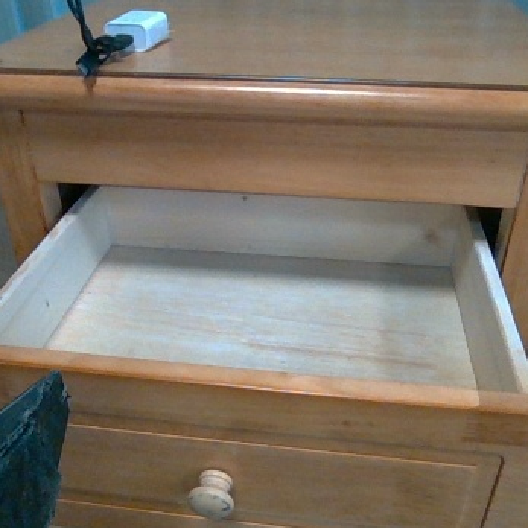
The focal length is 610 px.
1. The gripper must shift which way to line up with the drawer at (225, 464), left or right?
Looks like left.
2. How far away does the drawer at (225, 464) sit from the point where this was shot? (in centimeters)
It's about 32.9 cm away.
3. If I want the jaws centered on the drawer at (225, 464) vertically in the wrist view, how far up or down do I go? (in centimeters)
Approximately 19.6 cm down.
